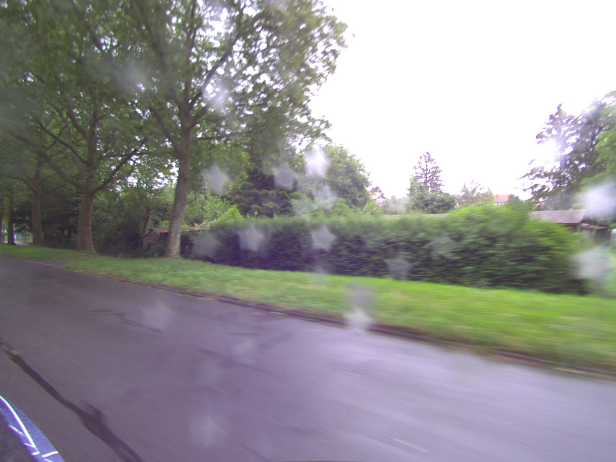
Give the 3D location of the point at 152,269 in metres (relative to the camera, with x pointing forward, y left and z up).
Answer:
(12.96, 5.15, -1.23)

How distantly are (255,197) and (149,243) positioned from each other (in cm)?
1606

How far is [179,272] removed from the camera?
11773 mm

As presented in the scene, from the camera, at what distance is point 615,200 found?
33336 millimetres

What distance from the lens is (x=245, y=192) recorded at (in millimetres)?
44443

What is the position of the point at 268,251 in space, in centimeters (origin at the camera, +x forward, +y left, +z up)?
(1991, 203, -104)

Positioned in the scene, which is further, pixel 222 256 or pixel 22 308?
pixel 222 256

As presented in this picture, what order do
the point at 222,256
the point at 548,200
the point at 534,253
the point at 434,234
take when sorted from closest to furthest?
the point at 534,253
the point at 434,234
the point at 222,256
the point at 548,200

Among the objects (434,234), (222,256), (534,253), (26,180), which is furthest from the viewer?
(26,180)

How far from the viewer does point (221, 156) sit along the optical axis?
24.0 metres

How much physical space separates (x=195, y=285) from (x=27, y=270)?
10.8m

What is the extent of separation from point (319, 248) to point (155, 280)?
784 centimetres

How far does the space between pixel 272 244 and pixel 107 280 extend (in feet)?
27.1

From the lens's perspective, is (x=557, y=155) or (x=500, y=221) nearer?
(x=500, y=221)

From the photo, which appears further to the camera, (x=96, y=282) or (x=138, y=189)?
(x=138, y=189)

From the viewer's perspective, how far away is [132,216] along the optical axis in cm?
3449

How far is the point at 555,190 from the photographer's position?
167 feet

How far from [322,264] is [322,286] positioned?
891 cm

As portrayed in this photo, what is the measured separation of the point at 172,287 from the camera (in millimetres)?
10135

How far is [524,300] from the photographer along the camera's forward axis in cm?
653

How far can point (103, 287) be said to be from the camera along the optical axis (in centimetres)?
1096

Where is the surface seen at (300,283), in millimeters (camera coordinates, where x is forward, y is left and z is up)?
(9518, 167, -1252)

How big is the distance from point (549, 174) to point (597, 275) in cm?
4710
